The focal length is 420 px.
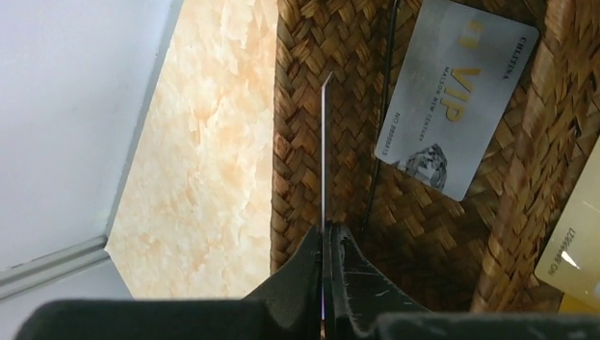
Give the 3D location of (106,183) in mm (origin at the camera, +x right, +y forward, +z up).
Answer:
(-228, 507, -16)

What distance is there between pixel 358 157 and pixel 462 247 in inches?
2.81

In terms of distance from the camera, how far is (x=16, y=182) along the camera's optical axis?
0.423m

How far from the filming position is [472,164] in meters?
0.192

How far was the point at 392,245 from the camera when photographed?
0.789 feet

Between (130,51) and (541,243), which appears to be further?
(130,51)

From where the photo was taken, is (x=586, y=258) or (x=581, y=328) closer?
(x=581, y=328)

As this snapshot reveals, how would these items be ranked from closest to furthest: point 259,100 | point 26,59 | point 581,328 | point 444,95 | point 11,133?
point 581,328, point 444,95, point 259,100, point 26,59, point 11,133

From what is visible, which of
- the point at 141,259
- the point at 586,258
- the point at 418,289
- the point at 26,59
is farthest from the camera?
the point at 141,259

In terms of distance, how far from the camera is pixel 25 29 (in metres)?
0.301

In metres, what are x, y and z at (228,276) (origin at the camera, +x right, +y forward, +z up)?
(-0.064, 0.383, -0.098)

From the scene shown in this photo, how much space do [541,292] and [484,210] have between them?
0.045 meters

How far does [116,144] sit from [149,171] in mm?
55

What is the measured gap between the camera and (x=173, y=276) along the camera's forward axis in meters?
0.464

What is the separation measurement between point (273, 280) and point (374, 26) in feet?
0.468

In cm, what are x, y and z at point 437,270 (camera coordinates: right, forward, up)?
(7.6, 22.3, -5.5)

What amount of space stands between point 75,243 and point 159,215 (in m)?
0.222

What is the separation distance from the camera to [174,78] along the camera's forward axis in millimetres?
361

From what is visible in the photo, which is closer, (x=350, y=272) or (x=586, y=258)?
(x=350, y=272)

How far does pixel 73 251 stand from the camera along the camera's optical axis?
0.592 metres

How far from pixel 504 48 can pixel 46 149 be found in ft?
1.331

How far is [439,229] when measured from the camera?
8.48 inches

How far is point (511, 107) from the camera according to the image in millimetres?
175
